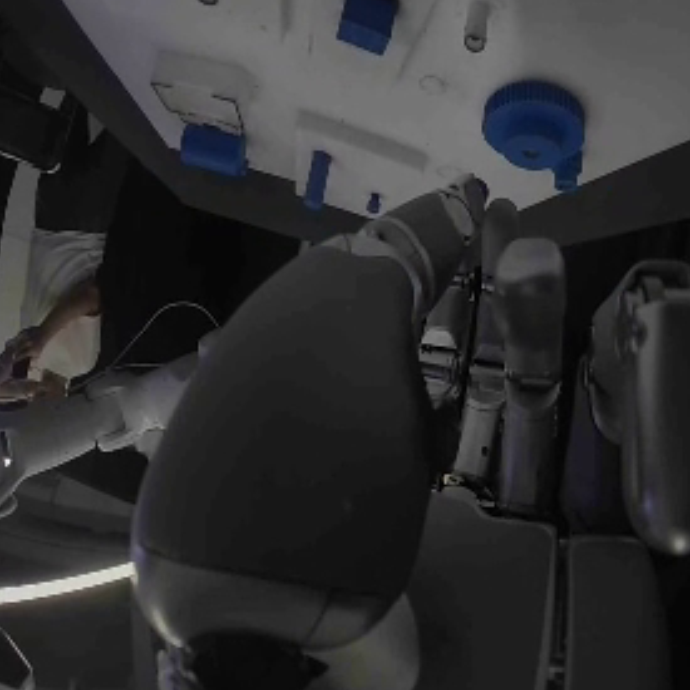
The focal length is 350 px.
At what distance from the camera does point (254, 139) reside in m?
0.288

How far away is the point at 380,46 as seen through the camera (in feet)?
0.385

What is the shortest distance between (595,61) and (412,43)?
89 millimetres

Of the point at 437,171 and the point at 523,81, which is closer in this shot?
the point at 523,81

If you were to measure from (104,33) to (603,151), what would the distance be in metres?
0.346

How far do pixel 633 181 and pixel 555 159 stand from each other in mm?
96

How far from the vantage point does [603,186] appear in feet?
0.649

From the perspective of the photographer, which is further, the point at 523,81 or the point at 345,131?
the point at 345,131

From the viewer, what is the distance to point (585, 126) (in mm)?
146

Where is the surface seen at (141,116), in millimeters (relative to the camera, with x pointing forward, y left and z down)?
(307, 234, -195)

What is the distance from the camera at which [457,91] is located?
0.164 metres

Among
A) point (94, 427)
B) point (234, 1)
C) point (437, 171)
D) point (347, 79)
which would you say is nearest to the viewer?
point (234, 1)

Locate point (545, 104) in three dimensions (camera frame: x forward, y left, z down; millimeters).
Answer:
(132, -101, -95)

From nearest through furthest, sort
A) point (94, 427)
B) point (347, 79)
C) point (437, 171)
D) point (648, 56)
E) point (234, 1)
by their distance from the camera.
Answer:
point (648, 56) → point (234, 1) → point (347, 79) → point (437, 171) → point (94, 427)

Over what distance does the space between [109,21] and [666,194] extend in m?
0.412

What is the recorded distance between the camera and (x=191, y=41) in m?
0.169

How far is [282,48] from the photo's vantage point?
0.166 metres

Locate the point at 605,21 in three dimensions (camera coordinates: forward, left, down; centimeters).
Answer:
(8.4, -10.5, -10.3)

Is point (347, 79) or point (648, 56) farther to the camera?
point (347, 79)

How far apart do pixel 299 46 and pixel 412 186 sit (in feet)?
0.472

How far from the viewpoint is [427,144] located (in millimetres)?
227

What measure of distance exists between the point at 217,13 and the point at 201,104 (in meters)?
0.082

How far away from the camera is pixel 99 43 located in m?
0.174
